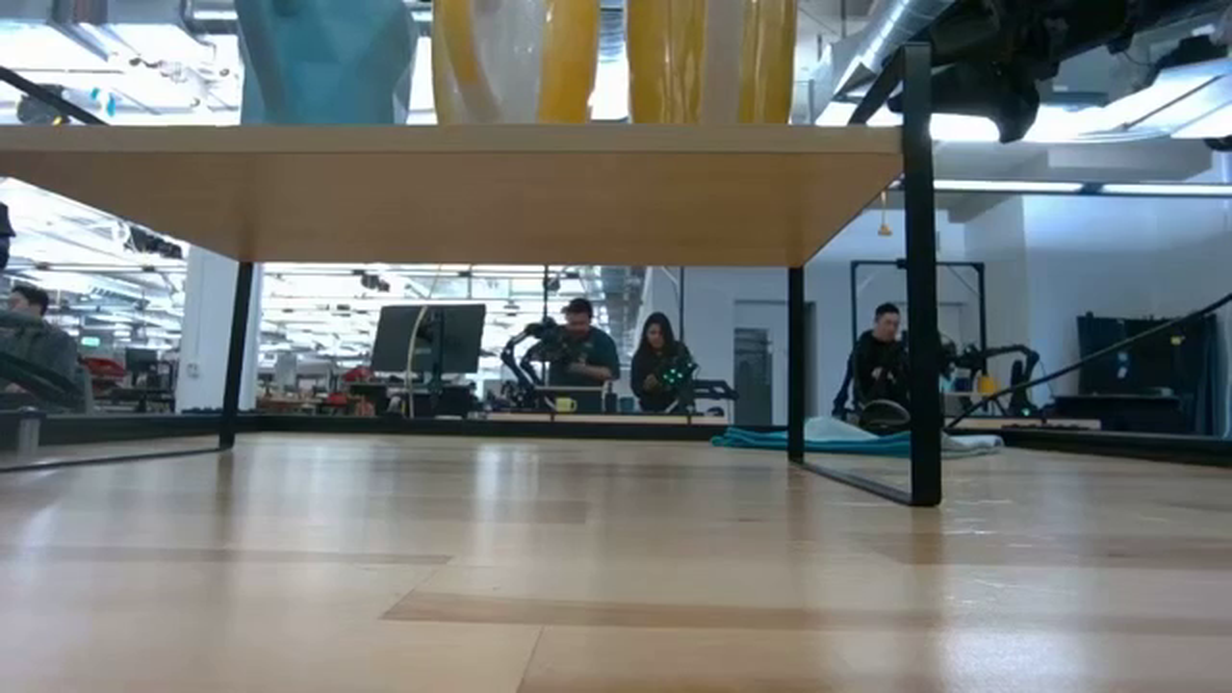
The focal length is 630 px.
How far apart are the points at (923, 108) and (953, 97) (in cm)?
2.2
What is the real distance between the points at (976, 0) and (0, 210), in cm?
64.8
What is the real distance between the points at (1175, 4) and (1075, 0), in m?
0.058
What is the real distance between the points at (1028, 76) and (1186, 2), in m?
0.096
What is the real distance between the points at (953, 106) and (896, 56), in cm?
6.9
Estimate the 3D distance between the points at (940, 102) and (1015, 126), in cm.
6.5
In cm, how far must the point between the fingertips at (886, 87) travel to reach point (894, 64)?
3.1
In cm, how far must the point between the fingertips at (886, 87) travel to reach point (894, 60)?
3.1
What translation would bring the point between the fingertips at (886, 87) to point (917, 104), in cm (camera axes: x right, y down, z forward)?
2.8, 0.9, 1.0
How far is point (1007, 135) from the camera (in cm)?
49.5
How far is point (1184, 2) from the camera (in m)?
0.390
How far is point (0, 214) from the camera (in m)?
0.405
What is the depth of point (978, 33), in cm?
40.1
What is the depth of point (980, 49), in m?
0.407
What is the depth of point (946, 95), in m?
0.474
